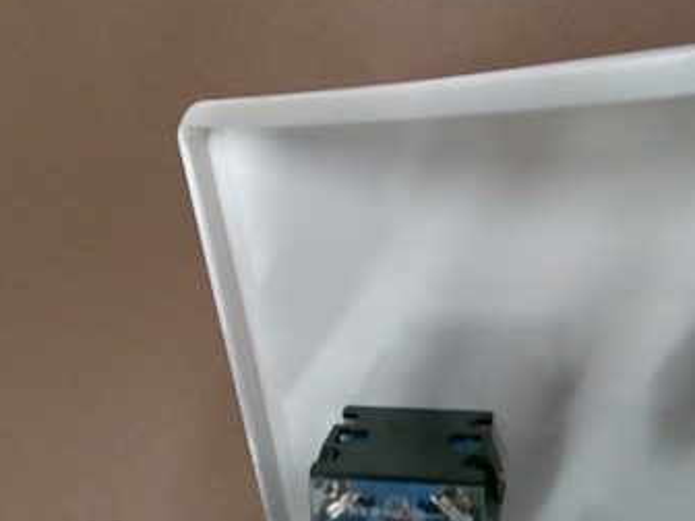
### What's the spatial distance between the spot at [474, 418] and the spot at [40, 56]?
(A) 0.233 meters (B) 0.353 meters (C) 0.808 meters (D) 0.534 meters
A

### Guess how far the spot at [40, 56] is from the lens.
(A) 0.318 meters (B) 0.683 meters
A

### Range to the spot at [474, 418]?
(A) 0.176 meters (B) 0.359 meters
A

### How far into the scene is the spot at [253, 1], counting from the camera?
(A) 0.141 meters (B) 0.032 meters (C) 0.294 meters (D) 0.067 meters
C

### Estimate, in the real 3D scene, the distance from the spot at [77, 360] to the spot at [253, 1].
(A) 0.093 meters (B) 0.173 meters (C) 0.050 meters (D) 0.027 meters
B

